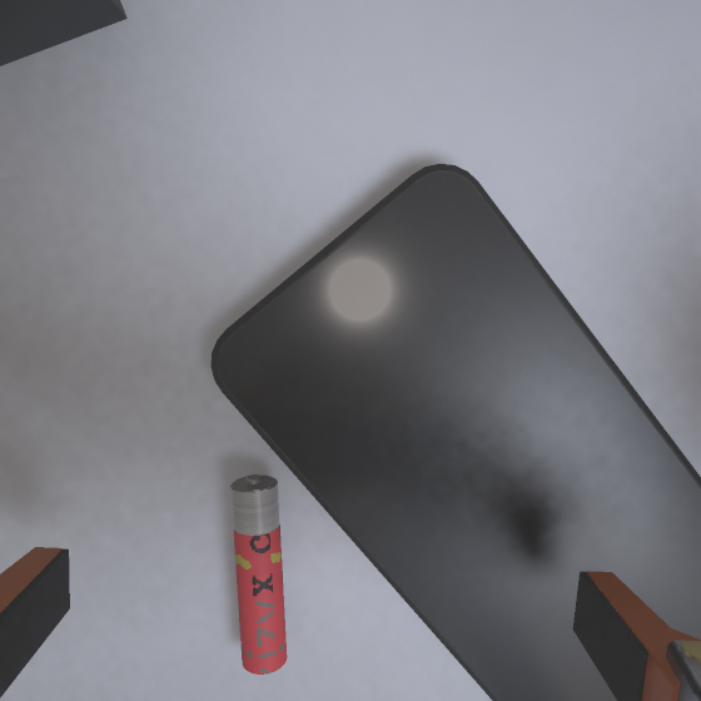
> How far is the phone at pixel (468,434) from where the picture was taken (cm)? No need to be exact. Digits only.
13
> How far from the camera would you say the battery at pixel (259,572) is (cm)? No need to be exact. Digits only.
13
> What distance is the spot at (105,55) from the camera at (cm)? No need to be exact. Digits only.
12
> I want to know how far the spot at (349,373) is from the camera. In cm, please. No need to be exact. Digits only.
13
